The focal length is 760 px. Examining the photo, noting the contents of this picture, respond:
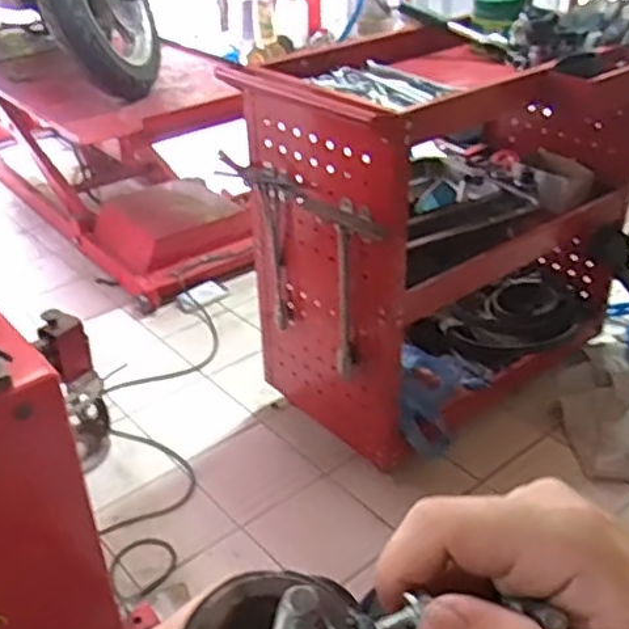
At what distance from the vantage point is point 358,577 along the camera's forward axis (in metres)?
1.240

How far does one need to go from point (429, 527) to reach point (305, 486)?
127.9cm

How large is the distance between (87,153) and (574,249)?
5.691 ft

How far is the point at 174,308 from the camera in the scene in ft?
6.577

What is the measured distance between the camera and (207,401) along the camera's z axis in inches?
66.74

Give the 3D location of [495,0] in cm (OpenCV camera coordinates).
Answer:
(34.9, -60.5, 147.5)

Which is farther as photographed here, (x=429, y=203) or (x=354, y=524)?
(x=429, y=203)

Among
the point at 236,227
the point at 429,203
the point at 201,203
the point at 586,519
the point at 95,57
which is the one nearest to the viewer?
the point at 586,519

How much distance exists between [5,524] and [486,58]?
3.894 feet

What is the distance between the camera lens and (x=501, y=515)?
214 millimetres

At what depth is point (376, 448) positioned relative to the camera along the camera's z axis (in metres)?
1.391

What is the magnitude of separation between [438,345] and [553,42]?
65.6cm

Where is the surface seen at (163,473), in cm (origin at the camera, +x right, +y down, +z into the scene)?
(-29.8, 31.2, 149.0)

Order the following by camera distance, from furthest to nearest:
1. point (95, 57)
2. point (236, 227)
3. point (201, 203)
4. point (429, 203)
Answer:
point (201, 203) > point (236, 227) > point (95, 57) > point (429, 203)

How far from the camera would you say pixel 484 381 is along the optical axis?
155.0 cm

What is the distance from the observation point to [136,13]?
1.967 metres

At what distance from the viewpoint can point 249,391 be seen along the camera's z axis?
5.604 ft

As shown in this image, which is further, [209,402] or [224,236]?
[224,236]

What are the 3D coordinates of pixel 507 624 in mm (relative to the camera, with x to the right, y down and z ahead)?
(49, 79, 199)

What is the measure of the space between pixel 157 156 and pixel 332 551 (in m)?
1.742

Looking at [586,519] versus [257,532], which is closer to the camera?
[586,519]

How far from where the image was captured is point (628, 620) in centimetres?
20.6

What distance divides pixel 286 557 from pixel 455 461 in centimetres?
39.1
